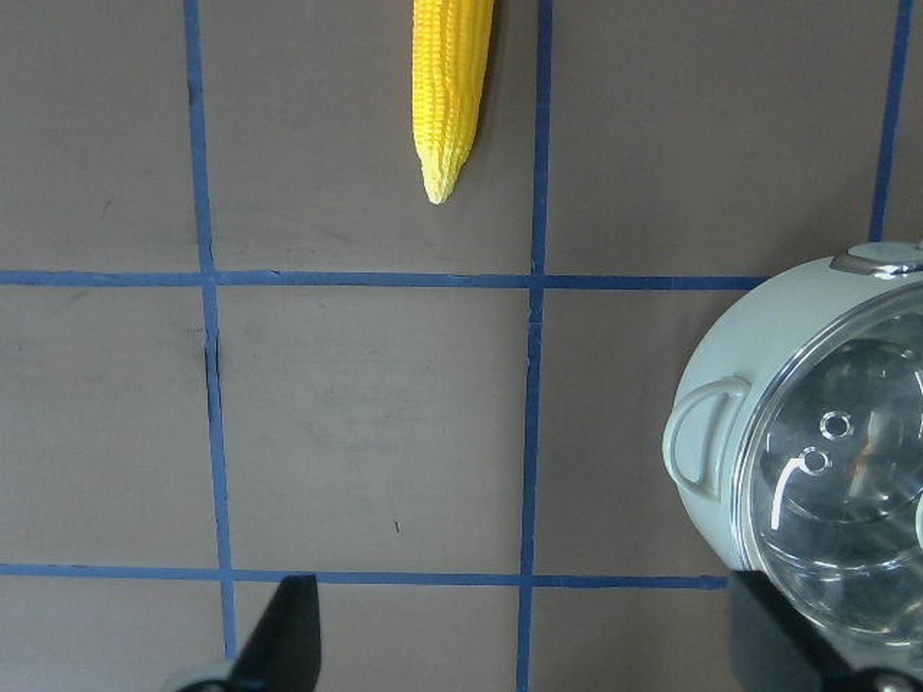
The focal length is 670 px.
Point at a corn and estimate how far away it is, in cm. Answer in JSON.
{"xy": [450, 28], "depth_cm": 41.0}
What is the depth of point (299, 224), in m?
0.480
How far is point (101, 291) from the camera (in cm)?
49.2
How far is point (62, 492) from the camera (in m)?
0.523
